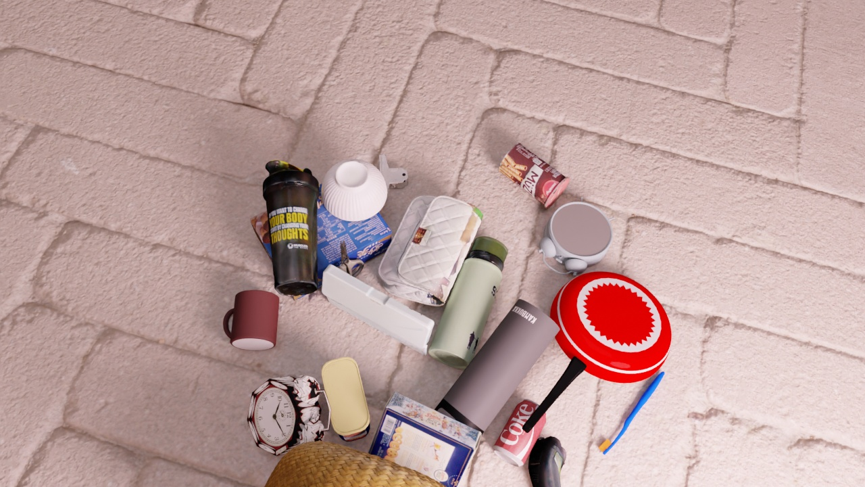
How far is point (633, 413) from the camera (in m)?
1.025
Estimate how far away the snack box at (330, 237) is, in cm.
111.6
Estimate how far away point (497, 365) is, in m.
0.946
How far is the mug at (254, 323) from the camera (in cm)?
104.4
